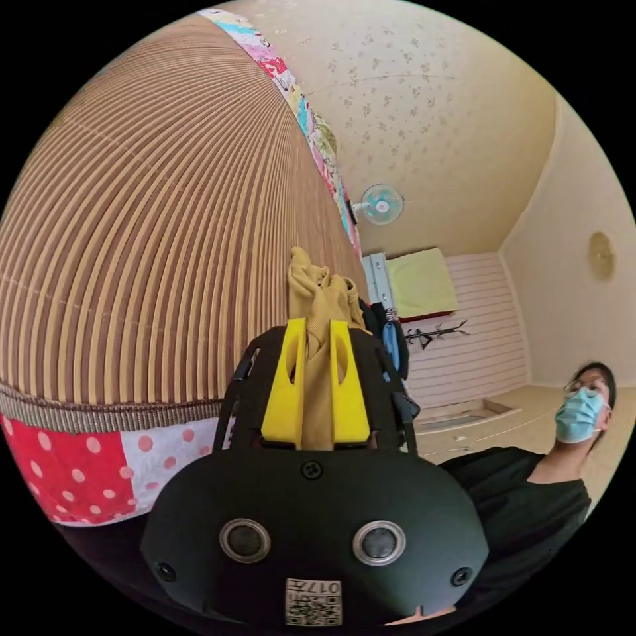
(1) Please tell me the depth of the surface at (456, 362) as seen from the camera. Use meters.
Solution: 2.543m.
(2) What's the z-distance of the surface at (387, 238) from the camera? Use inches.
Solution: 101.2in.
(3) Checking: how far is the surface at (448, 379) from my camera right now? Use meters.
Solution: 2.546m.
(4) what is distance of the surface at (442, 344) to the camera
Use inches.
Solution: 105.5in.
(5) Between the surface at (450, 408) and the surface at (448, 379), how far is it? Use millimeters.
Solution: 484mm.
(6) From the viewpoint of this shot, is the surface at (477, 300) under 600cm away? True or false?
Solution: True.
